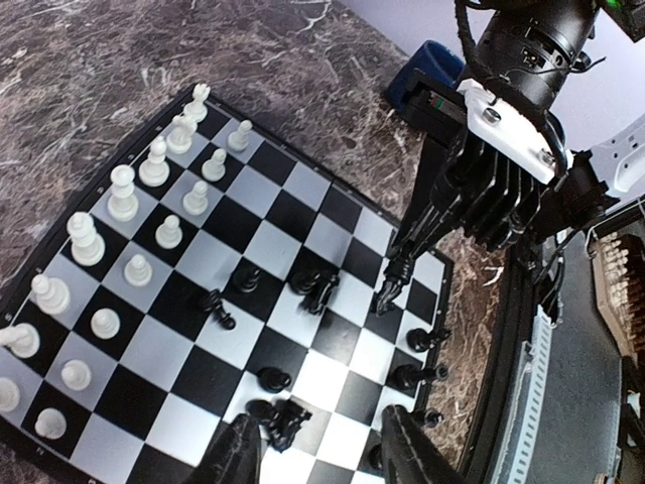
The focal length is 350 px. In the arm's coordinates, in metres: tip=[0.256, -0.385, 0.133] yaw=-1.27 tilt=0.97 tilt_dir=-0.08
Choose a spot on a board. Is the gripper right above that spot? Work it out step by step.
Board: pixel (173, 378)
Going straight down, the gripper lands at: (233, 413)
Error right in the picture ≈ -0.034 m
Error up in the picture ≈ 0.018 m
Picture right, in the arm's axes = (cos(yaw), sin(yaw)) = (cos(-1.27), sin(-1.27)) = (0.296, -0.955)
Picture up, in the arm's axes = (-sin(yaw), cos(yaw)) = (0.955, 0.296)
Move = error right × picture right + error up × picture up = -0.034 × (0.296, -0.955) + 0.018 × (0.955, 0.296) = (0.007, 0.038) m
Target = tip + move = (0.256, -0.385) + (0.007, 0.038) = (0.263, -0.347) m
Distance to move = √(0.007² + 0.038²) = 0.039 m
Lined up (within 0.02 m)? 0.039 ≥ 0.02, so no
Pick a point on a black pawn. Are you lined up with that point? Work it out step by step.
Black pawn: pixel (274, 380)
Going straight down, the gripper lands at: (233, 413)
Error right in the picture ≈ 0.020 m
Error up in the picture ≈ 0.021 m
Picture right, in the arm's axes = (cos(yaw), sin(yaw)) = (cos(-1.27), sin(-1.27)) = (0.296, -0.955)
Picture up, in the arm's axes = (-sin(yaw), cos(yaw)) = (0.955, 0.296)
Move = error right × picture right + error up × picture up = 0.020 × (0.296, -0.955) + 0.021 × (0.955, 0.296) = (0.026, -0.013) m
Target = tip + move = (0.256, -0.385) + (0.026, -0.013) = (0.282, -0.398) m
Distance to move = √(0.026² + (-0.013)²) = 0.029 m
Lined up (within 0.02 m)? 0.029 ≥ 0.02, so no
